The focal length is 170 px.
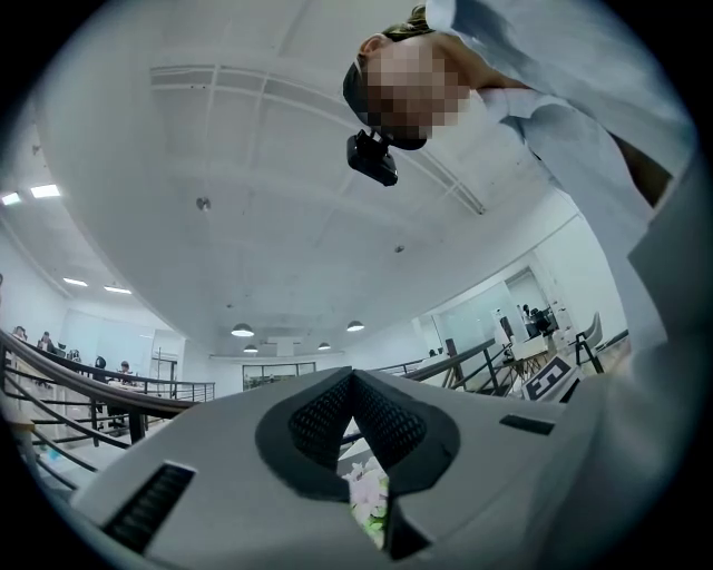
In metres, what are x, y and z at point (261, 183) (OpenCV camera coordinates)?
(-1.355, -1.444, 2.003)

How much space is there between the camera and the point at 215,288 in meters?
3.508

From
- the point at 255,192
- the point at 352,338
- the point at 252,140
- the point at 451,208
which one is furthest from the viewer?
the point at 352,338

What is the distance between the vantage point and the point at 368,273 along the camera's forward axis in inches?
176.54

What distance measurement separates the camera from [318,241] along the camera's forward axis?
10.592 ft

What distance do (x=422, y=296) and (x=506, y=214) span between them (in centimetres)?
268.8

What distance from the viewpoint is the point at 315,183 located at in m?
2.226

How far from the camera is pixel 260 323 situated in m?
5.513

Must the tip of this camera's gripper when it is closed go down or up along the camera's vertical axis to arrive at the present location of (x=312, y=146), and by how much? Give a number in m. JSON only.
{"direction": "up", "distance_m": 1.815}

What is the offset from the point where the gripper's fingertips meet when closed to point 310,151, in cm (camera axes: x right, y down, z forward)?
(-60.5, -177.6, 170.7)

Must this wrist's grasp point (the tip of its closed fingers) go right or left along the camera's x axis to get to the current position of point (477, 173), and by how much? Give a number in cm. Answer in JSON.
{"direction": "right", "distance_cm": 207.9}

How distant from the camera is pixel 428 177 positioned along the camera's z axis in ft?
7.818

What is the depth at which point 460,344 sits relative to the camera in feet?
16.007

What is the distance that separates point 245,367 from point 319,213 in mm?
6800

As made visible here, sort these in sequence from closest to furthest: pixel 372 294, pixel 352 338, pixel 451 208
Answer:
pixel 451 208 → pixel 372 294 → pixel 352 338

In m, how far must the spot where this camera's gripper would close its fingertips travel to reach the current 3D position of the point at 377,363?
6.827

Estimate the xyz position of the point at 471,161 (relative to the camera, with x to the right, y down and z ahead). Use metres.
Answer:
(1.862, -1.972, 2.035)

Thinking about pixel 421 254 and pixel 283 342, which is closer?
pixel 421 254

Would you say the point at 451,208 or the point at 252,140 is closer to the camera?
the point at 252,140

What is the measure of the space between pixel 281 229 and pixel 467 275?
3.862 metres

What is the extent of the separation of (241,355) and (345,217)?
6.618 meters

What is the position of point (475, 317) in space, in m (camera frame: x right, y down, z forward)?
(3.738, 1.070, 4.597)

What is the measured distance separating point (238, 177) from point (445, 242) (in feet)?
13.952

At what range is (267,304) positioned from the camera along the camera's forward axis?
466.2 cm

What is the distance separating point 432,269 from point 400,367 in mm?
3450

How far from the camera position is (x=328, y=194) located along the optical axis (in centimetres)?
242.7

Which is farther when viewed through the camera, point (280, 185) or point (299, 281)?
point (299, 281)
